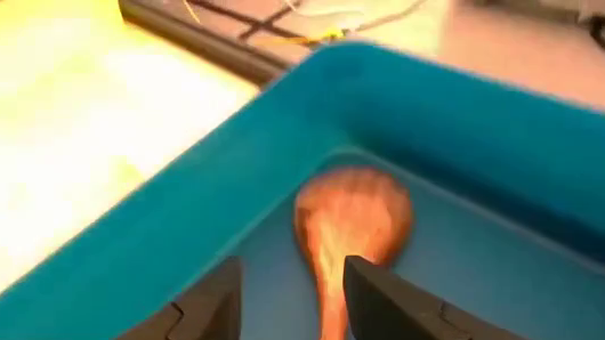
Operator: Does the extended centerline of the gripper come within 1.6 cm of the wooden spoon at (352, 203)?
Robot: no
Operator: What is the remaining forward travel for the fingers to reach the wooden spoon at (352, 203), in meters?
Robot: about 0.079 m
